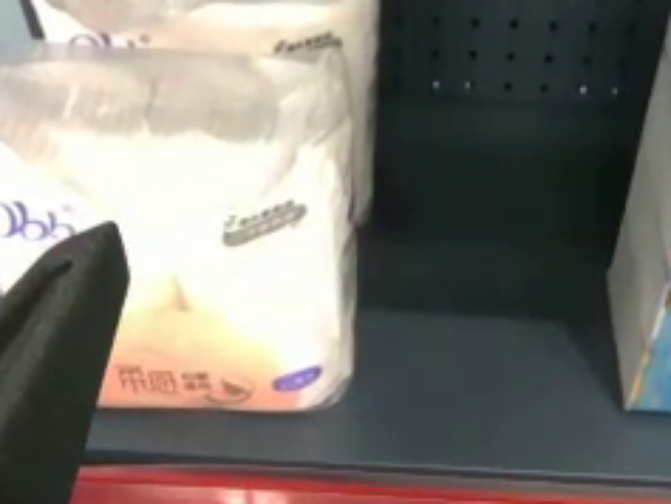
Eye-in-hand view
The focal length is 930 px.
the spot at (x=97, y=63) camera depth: 0.396m
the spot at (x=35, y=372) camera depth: 0.099m
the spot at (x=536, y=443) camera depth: 0.435m
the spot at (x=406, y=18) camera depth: 0.578m
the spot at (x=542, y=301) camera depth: 0.495m
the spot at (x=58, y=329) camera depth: 0.106m
